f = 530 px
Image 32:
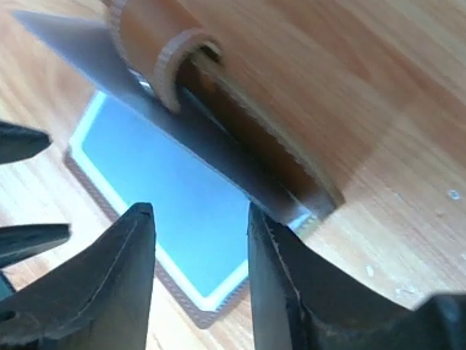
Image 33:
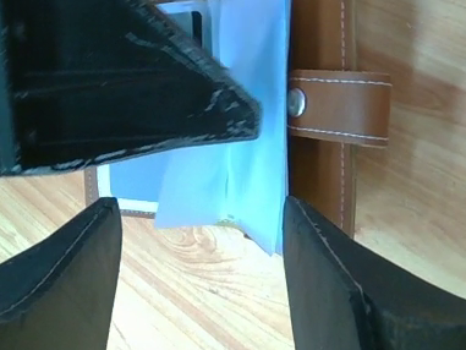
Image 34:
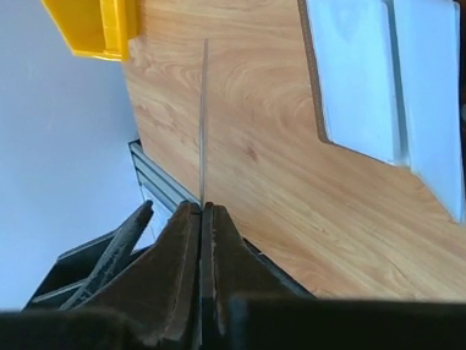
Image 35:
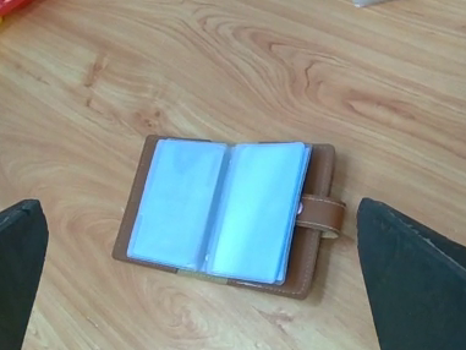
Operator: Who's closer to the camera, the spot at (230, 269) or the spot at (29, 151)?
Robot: The spot at (230, 269)
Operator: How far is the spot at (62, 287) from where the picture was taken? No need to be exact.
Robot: Approximately 41 cm
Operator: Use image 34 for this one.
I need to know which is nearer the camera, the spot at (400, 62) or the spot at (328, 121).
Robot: The spot at (400, 62)
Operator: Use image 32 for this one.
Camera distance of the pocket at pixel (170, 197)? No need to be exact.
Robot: Approximately 22 cm
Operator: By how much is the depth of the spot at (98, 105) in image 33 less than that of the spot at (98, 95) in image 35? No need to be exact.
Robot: 32 cm
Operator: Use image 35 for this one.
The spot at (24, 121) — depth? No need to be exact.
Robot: Approximately 49 cm
